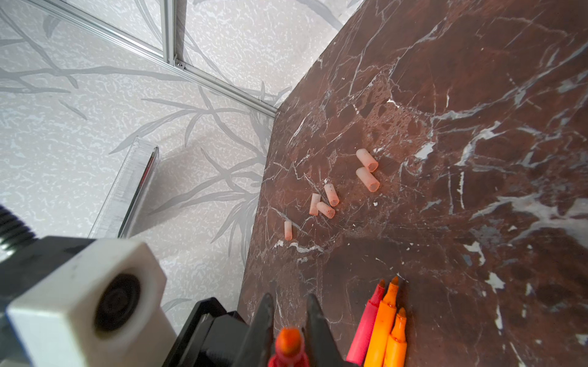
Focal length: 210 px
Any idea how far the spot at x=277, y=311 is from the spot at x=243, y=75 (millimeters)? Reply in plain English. Straight line: 685 mm.
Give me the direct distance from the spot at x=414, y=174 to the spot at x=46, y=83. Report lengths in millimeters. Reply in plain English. Roughly 896 mm in a straight line.
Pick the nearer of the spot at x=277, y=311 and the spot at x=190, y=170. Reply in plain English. The spot at x=277, y=311 is nearer.
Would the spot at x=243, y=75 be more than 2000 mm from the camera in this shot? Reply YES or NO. NO
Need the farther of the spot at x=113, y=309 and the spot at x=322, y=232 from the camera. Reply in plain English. That would be the spot at x=322, y=232.
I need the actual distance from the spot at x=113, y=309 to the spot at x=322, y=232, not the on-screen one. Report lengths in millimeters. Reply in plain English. Around 303 mm, point to point.
